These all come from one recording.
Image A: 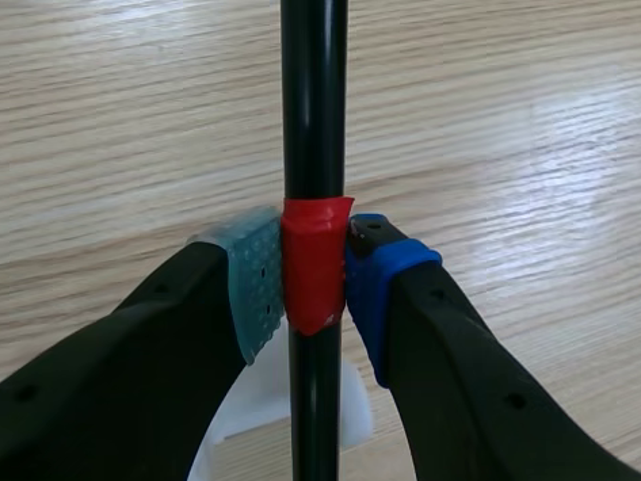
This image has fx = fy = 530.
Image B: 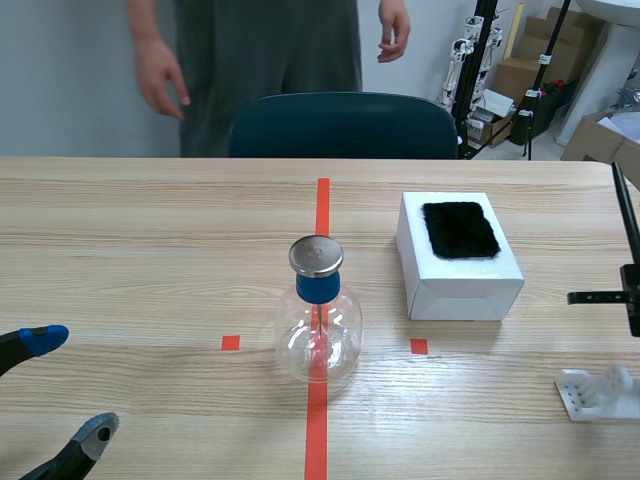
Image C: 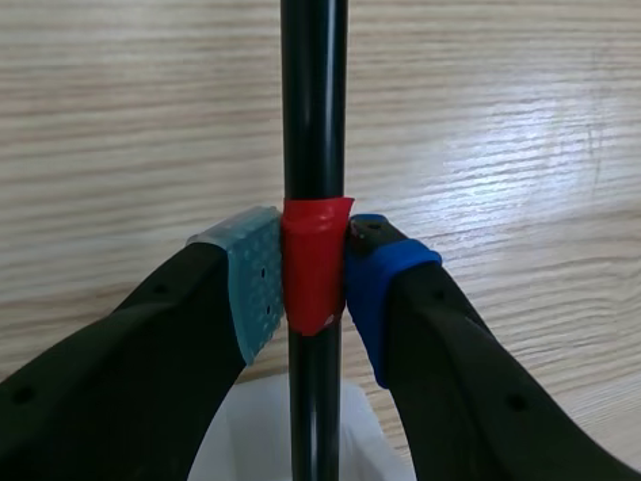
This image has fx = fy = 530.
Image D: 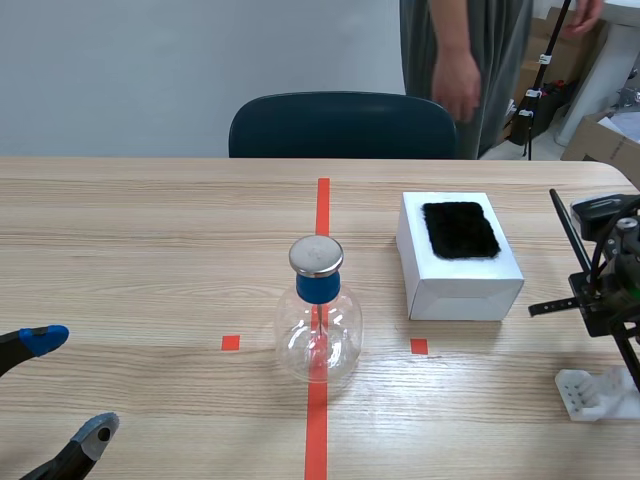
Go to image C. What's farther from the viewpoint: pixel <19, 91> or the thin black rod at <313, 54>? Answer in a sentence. Seen from the camera, of pixel <19, 91> and the thin black rod at <313, 54> the further one is pixel <19, 91>.
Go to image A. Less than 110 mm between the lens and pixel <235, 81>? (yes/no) no
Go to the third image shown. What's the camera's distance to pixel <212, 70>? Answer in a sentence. Pixel <212, 70> appears at a camera distance of 151 mm.
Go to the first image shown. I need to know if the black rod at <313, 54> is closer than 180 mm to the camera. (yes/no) yes
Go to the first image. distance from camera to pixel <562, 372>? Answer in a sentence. Pixel <562, 372> has a depth from the camera of 242 mm.
